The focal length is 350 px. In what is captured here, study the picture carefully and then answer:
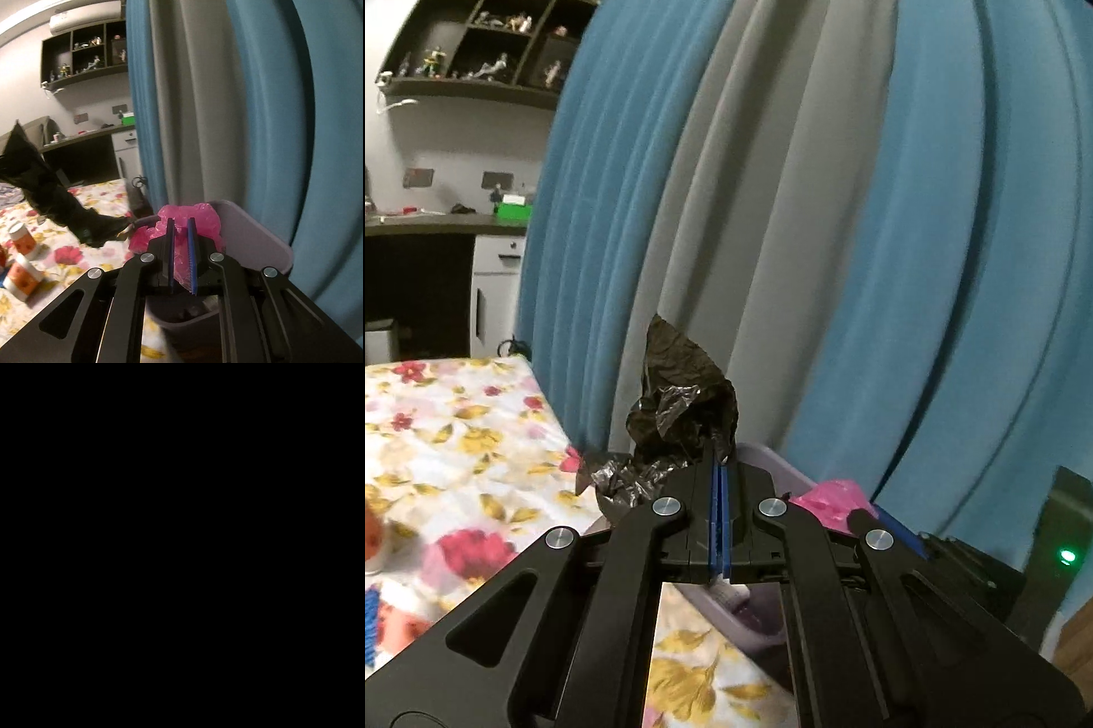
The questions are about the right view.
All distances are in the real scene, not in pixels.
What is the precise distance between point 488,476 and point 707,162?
0.469m

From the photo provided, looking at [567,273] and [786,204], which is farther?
[567,273]

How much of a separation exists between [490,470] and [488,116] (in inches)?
70.18

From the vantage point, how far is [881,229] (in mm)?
355

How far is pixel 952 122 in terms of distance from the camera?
24.2cm

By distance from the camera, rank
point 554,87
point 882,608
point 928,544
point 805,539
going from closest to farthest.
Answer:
point 882,608 < point 805,539 < point 928,544 < point 554,87

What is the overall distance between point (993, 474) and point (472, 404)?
2.212ft

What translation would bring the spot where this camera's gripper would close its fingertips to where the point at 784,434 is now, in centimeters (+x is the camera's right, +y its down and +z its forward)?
(8.7, 7.3, 36.6)

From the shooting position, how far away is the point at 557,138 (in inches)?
34.00

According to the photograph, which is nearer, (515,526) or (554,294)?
(515,526)

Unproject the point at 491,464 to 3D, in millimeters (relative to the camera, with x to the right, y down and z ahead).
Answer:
(-279, 121, 321)

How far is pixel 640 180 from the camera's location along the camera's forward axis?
0.470 meters

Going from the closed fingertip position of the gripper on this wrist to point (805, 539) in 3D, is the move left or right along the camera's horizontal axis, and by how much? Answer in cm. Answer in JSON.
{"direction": "right", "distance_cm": 2.1}

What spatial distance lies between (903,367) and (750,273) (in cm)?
23.1

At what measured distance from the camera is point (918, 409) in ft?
1.133

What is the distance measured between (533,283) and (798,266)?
0.996 metres

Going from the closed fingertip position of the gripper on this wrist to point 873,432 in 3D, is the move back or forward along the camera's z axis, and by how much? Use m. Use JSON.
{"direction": "forward", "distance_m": 0.238}

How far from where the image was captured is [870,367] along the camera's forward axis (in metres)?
0.373

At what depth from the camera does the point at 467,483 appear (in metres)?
0.278

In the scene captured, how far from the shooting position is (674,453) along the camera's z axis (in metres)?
0.124

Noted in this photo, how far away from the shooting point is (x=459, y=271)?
0.968 m

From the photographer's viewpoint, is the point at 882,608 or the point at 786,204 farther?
the point at 786,204

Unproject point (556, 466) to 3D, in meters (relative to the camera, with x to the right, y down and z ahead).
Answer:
(-0.208, 0.125, 0.363)

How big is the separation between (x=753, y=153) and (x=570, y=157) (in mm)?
676

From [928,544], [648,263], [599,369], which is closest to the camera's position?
[928,544]

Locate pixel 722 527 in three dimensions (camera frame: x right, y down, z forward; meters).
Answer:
(-0.001, 0.041, 0.079)

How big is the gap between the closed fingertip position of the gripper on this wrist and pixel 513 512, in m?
0.290
